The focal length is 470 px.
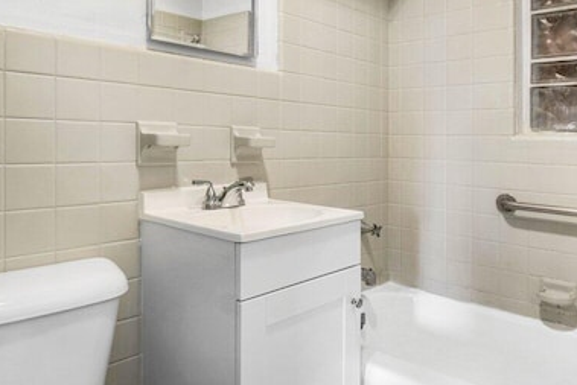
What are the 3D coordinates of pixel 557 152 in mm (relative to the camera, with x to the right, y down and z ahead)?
(1124, -169, 1934)

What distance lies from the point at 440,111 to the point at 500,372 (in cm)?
117

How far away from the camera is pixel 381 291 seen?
2369 millimetres

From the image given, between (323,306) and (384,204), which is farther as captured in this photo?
(384,204)

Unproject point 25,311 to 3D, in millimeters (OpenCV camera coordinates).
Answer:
(-561, 249, 1051)

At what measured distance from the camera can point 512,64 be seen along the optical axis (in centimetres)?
202

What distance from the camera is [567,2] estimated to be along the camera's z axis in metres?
1.93

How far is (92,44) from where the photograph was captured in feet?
4.41

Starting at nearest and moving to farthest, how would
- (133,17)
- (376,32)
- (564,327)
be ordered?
1. (133,17)
2. (564,327)
3. (376,32)

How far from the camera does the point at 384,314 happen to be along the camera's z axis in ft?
7.47

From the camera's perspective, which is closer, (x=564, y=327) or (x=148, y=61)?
(x=148, y=61)

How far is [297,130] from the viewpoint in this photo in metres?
1.99

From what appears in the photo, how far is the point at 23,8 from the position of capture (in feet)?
3.99

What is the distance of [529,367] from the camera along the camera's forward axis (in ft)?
6.40

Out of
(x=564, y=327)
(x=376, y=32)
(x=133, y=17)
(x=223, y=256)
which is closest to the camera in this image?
(x=223, y=256)

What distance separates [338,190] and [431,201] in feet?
1.63

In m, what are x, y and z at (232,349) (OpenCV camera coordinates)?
(-0.14, 0.38, 1.22)

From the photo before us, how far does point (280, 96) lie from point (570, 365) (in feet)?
5.04

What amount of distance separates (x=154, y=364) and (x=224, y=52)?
3.47 feet

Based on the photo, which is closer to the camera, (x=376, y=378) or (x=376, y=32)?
(x=376, y=378)

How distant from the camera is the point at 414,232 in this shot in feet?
7.92

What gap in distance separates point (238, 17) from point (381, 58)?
3.13ft

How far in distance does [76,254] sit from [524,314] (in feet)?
5.93
